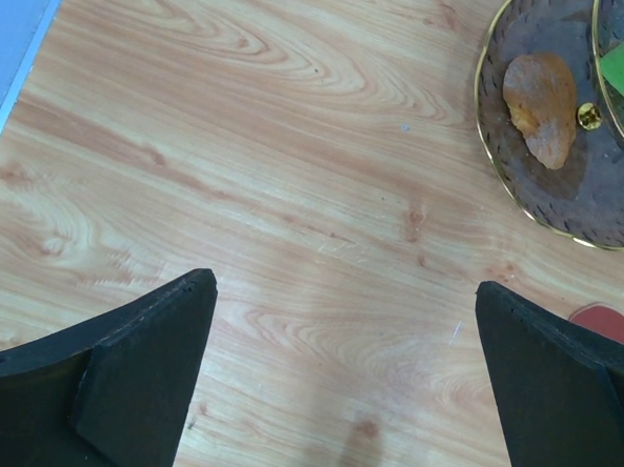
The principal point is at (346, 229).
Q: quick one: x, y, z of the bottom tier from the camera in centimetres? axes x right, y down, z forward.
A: [22.4, -2.5, 39.9]
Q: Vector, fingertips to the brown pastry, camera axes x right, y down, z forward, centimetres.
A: [15.8, -14.2, 22.3]
